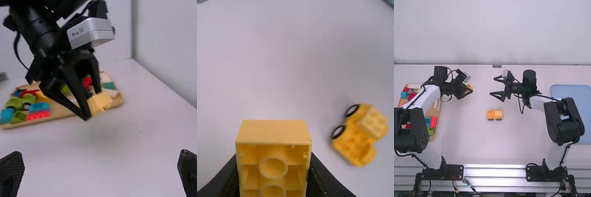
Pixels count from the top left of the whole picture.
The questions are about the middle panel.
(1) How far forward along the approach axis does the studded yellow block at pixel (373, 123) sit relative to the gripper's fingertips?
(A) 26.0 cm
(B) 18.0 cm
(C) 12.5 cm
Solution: (C)
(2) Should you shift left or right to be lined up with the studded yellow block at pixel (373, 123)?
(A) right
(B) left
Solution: (A)
